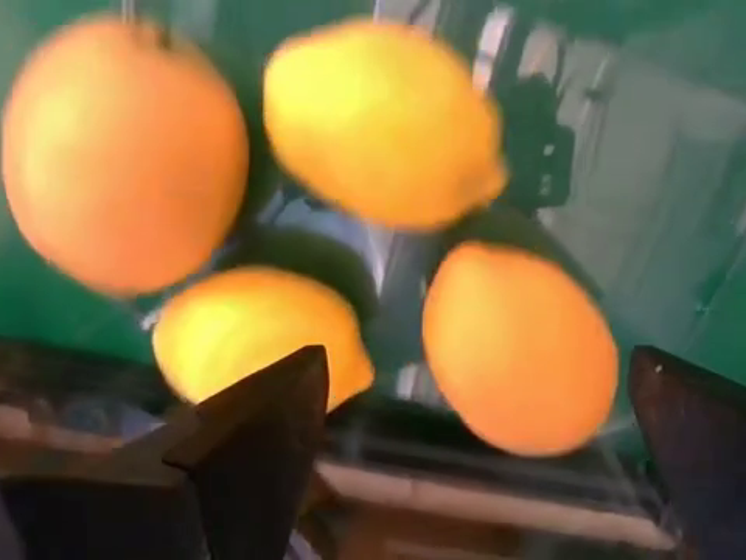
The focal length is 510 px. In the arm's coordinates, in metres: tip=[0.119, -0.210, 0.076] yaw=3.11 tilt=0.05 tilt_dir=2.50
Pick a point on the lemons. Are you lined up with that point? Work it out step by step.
Lemons: at (521, 343)
Going straight down, the gripper lands at: (468, 301)
Offset right in the picture ≈ 0.015 m
Offset up in the picture ≈ -0.012 m
Picture right, in the arm's axes = (cos(yaw), sin(yaw)) = (cos(3.11), sin(3.11)) = (-1.000, 0.032)
Picture up, in the arm's axes = (-sin(yaw), cos(yaw)) = (-0.032, -1.000)
Move = offset right × picture right + offset up × picture up = 0.015 × (-1.000, 0.032) + (-0.012) × (-0.032, -1.000) = (-0.015, 0.012) m
Target = tip + move = (0.119, -0.210) + (-0.015, 0.012) = (0.104, -0.198) m
Distance to move = √((-0.015)² + 0.012²) = 0.019 m
Lined up (within 0.02 m)? 0.019 < 0.02, so yes
